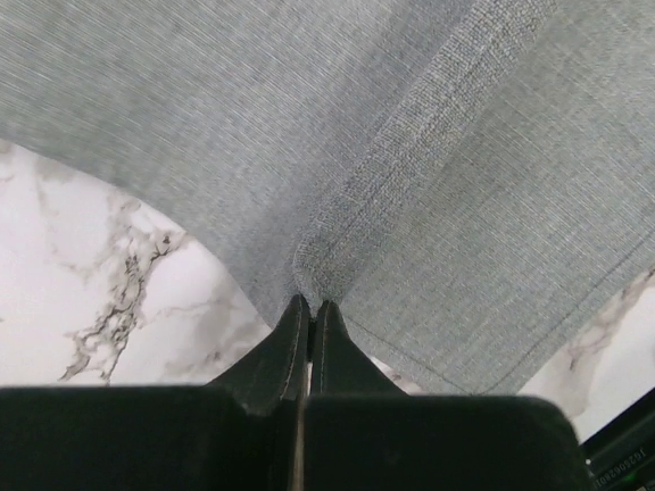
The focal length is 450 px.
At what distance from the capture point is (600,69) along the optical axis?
0.165 metres

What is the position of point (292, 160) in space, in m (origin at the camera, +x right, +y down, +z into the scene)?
(-0.013, -0.032, 0.172)

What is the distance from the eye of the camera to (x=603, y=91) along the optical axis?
168 millimetres

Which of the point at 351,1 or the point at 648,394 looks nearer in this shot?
the point at 351,1

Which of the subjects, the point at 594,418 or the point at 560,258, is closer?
the point at 560,258

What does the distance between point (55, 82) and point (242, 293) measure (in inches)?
4.34

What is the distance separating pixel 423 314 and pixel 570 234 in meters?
0.071

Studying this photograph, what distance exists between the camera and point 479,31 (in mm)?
123

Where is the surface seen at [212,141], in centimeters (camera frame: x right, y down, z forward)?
(-4.5, -4.1, 17.7)

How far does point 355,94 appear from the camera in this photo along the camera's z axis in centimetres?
16.1

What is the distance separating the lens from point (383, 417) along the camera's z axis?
0.104ft

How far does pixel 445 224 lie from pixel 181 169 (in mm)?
112

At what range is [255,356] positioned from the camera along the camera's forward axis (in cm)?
9.3

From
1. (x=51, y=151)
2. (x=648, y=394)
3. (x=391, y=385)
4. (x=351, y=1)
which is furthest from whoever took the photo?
(x=648, y=394)

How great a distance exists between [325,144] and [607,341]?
15.9cm

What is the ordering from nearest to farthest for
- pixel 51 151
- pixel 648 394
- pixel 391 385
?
pixel 391 385 → pixel 51 151 → pixel 648 394

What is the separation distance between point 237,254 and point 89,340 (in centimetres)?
9.2

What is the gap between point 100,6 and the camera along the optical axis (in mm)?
160

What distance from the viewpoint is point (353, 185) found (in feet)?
0.455

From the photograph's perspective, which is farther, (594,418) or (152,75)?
(594,418)

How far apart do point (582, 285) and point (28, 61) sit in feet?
0.786

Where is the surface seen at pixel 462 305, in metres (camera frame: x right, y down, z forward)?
(0.061, 0.027, 0.200)

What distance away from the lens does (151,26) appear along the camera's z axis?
0.532 feet
